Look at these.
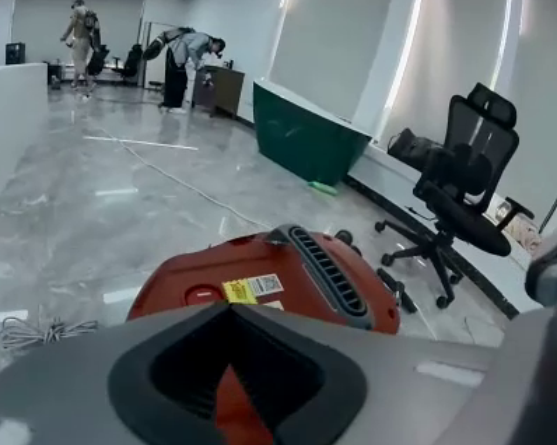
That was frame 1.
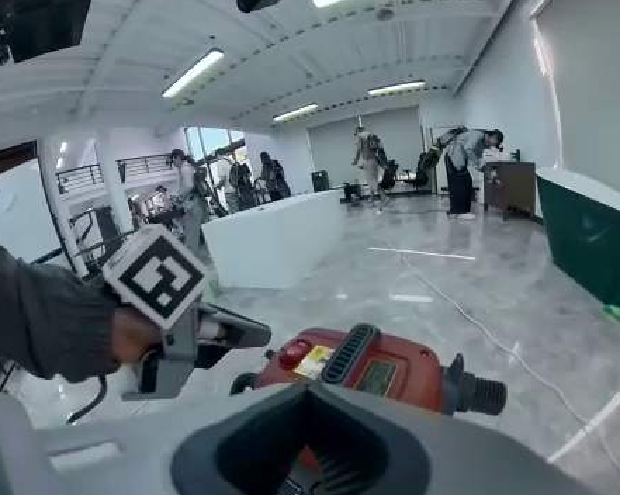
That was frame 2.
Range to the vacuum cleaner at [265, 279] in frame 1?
0.2 meters
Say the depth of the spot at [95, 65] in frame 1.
3.1 meters
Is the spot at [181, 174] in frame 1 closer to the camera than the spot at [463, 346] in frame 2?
no
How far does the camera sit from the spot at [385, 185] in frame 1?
1.8 meters
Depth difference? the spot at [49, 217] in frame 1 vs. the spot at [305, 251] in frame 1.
0.3 meters
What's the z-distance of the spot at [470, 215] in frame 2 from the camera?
2.6 meters
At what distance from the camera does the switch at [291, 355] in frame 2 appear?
0.3 meters
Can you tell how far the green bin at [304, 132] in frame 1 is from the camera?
1.6 meters
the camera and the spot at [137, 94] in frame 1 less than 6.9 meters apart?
yes
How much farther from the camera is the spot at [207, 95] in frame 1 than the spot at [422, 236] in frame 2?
0.8 meters
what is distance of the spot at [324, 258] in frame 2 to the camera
2.0 meters
